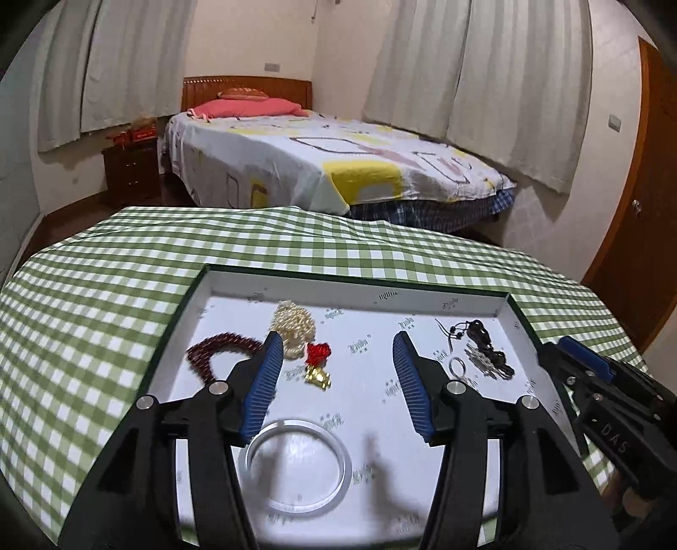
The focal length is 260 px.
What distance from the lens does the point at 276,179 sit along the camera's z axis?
542 mm

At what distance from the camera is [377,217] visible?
57.6 centimetres

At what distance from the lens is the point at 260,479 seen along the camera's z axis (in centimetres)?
11.6

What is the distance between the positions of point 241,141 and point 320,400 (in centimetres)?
71.6

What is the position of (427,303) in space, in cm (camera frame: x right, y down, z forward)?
(9.2, 3.1, 25.8)

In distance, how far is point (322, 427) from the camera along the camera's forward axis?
0.150 metres

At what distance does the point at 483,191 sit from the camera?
1.012m

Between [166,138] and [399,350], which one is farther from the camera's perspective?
[166,138]

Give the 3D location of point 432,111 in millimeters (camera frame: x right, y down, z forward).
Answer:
(634, -1102, 1452)

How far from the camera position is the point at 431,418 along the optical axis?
0.066 meters

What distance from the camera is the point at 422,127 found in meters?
1.562

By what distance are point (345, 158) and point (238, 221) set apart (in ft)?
0.929

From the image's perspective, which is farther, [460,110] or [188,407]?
[460,110]

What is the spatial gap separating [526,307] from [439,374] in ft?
1.044

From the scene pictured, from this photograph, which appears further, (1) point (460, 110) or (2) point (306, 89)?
(2) point (306, 89)

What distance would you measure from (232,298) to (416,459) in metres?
0.213

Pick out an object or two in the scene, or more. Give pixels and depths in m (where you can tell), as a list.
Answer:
- white tray (203, 292): 0.221 m
- white bangle (298, 463)
- bed (339, 169): 0.463 m

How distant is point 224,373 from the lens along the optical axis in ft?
0.573
